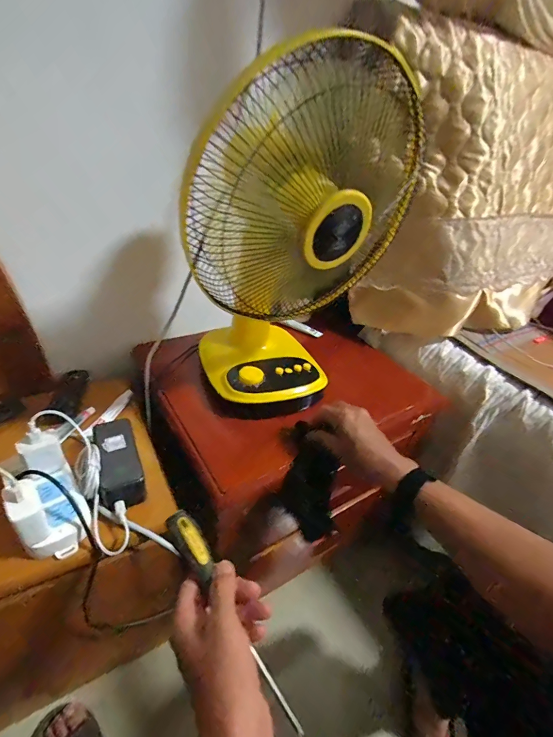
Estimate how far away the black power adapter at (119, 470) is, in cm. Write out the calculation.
Edge pixels: (117, 419), (128, 509)
Physical size ≈ 13.0 cm
Size in the image = √((128 - 117)² + (509 - 419)²) = 91 px
Focal length ≈ 360 px
Depth = focal length × physical size / size in the image = 360 × 13.0 / 91 = 51.4 cm
